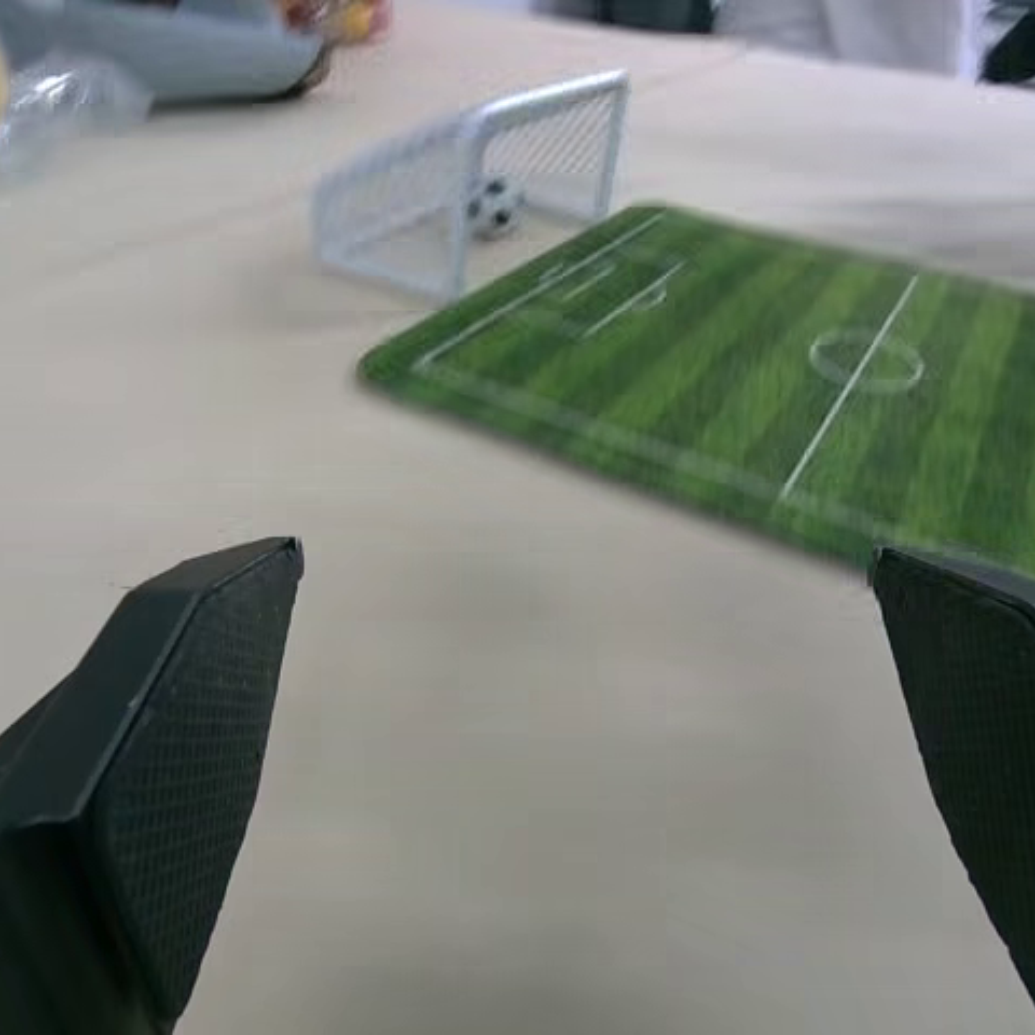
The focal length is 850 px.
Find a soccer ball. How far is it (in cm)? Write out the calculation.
Location: (497, 203)
Endpoints: (494, 177), (494, 238)
Apparent size = 238 − 177 = 61 px
Actual size ≈ 2.4 cm
Depth = focal length × actual size ÷ apparent size = 850 × 2.4 ÷ 61 = 33.4 cm
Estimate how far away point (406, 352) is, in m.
0.24
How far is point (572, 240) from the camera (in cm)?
32.0
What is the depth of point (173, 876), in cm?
6.6
